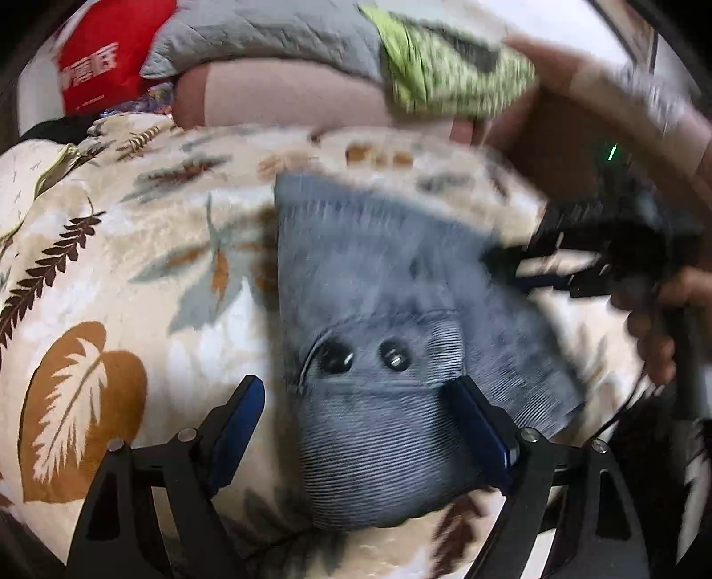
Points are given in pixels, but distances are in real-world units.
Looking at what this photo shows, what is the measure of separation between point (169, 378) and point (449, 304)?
0.159 m

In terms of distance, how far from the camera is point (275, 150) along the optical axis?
349mm

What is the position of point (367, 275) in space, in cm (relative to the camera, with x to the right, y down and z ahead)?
(0.6, -1.5, 13.2)

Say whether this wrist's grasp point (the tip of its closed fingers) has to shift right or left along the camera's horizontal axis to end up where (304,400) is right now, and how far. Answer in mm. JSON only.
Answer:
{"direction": "left", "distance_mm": 19}

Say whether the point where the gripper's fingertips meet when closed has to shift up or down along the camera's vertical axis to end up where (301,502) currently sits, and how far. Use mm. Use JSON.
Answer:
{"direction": "down", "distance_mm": 57}

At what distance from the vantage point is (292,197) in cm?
16.3

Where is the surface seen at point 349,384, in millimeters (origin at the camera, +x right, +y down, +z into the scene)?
(-2, 30, 101)

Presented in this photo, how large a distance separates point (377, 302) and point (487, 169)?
23.20 inches

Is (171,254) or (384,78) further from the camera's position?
(384,78)

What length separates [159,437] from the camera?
3.98 inches

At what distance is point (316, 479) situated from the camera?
83 millimetres

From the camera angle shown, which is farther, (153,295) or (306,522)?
(153,295)

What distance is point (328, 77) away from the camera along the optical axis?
1.487 feet

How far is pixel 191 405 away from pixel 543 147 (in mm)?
929

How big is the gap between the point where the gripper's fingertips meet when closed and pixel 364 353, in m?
0.029

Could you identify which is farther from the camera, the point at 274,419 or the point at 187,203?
the point at 187,203

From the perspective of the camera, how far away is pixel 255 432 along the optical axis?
0.393 ft

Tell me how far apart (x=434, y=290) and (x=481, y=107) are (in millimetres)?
729

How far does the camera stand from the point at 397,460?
85 mm

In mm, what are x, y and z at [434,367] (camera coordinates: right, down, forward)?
(34, 26, 111)

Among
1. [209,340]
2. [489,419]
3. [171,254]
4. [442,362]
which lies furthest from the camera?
[171,254]

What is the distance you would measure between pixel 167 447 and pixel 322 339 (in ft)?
0.235

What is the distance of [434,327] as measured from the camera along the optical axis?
0.404 ft

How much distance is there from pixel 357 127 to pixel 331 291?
0.587m

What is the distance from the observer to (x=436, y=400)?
104 mm

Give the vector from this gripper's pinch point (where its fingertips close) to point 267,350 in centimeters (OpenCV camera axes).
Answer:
(-5.1, -0.9, 2.1)

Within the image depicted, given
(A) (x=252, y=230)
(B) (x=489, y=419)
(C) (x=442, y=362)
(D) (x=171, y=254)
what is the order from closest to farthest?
1. (B) (x=489, y=419)
2. (C) (x=442, y=362)
3. (D) (x=171, y=254)
4. (A) (x=252, y=230)
